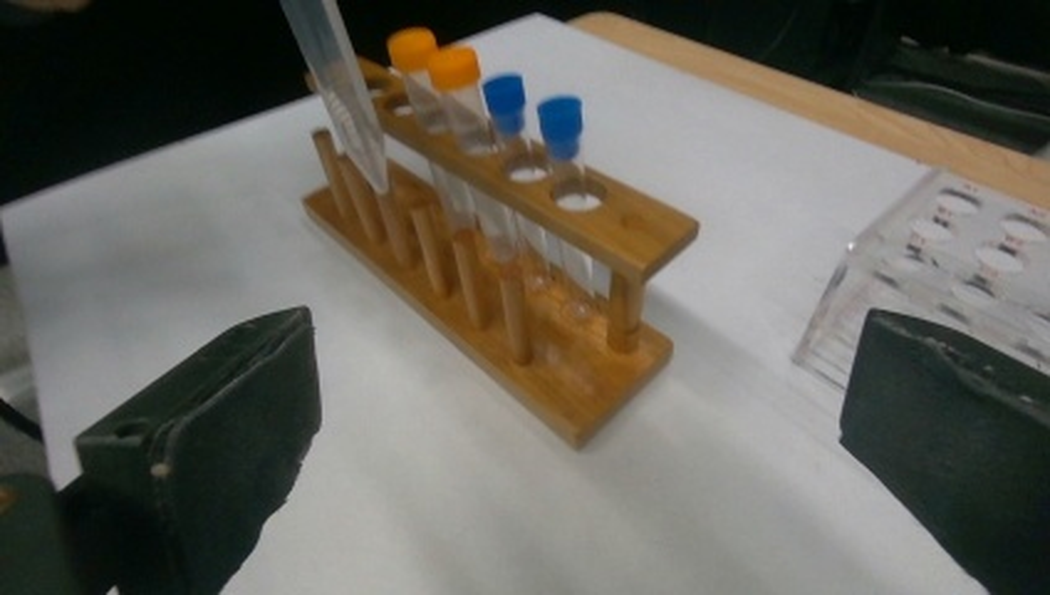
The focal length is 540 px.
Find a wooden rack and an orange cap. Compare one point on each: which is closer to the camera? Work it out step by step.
Wooden rack: at (570, 365), depth ≈ 24.4 cm
Orange cap: at (454, 68), depth ≈ 21.3 cm
Depths: 21.3 < 24.4
Closer to the camera: orange cap
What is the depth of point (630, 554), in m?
0.201
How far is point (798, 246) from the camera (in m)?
0.311
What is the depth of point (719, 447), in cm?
22.9
